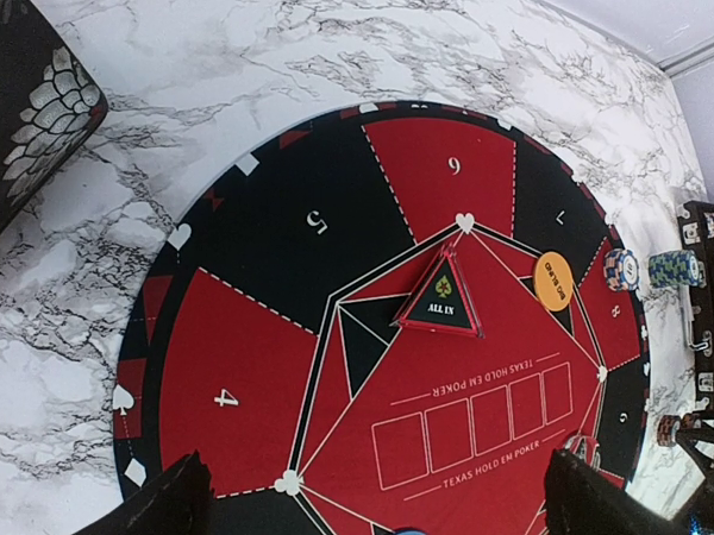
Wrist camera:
Q1. At what distance from the camera does the surface at x=170, y=109 appear (centimetres)? Tell me briefly.
A1. Measured from the camera, the surface at x=170, y=109 is 21.7 cm away.

Q2. please estimate depth for the surface at x=626, y=386
I need it in centimetres. Tell me briefly.
A2. The surface at x=626, y=386 is at a depth of 33.3 cm.

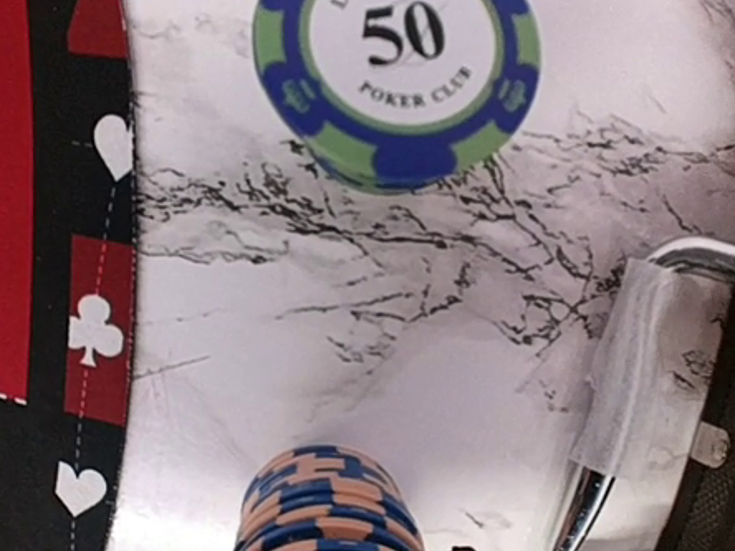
Q3. At what distance from the camera does the surface at x=199, y=15 appear (centimetres)? Tell me briefly.
A3. Measured from the camera, the surface at x=199, y=15 is 12.1 cm away.

Q4. please estimate depth for the surface at x=593, y=374
I need it in centimetres. Tell me briefly.
A4. The surface at x=593, y=374 is at a depth of 13.4 cm.

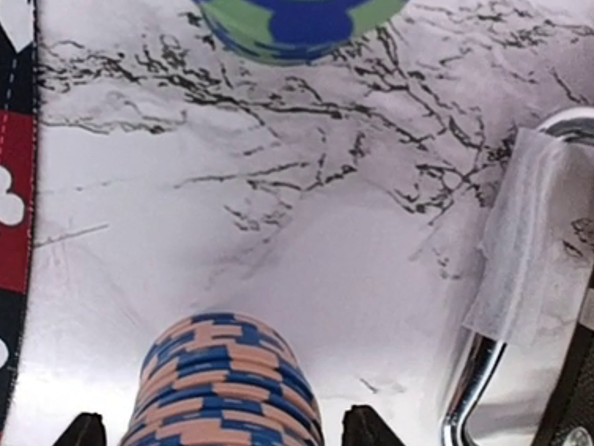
Q5. At what distance from the camera does the surface at x=210, y=241 appear (centimetres)? Tell me briefly.
A5. Measured from the camera, the surface at x=210, y=241 is 12.5 cm away.

Q6. please estimate depth for the surface at x=22, y=21
I need it in centimetres. Tell me briefly.
A6. The surface at x=22, y=21 is at a depth of 10.5 cm.

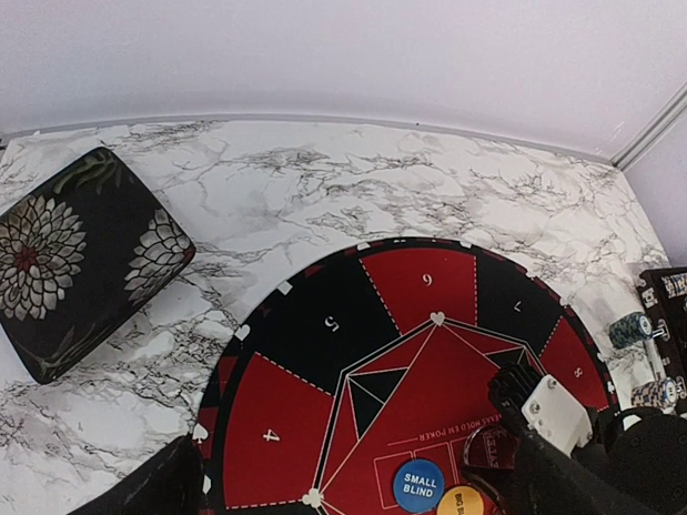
Q7. At what distance from the camera does the surface at x=151, y=199 appear (centimetres)? Tell me briefly.
A7. Measured from the camera, the surface at x=151, y=199 is 33.4 cm away.

Q8. please estimate depth for the surface at x=357, y=103
I need it in centimetres. Tell me briefly.
A8. The surface at x=357, y=103 is at a depth of 49.7 cm.

